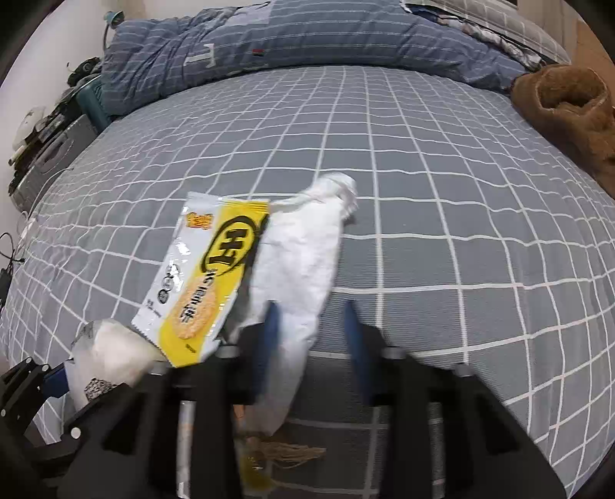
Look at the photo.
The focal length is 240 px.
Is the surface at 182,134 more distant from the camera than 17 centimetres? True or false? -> true
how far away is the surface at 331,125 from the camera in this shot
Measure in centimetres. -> 26.2 centimetres.
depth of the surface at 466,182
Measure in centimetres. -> 17.8 centimetres, roughly.
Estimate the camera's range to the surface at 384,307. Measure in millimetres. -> Around 124 millimetres.
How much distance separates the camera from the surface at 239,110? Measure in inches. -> Maybe 13.6 inches.
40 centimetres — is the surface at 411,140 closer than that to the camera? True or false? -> true
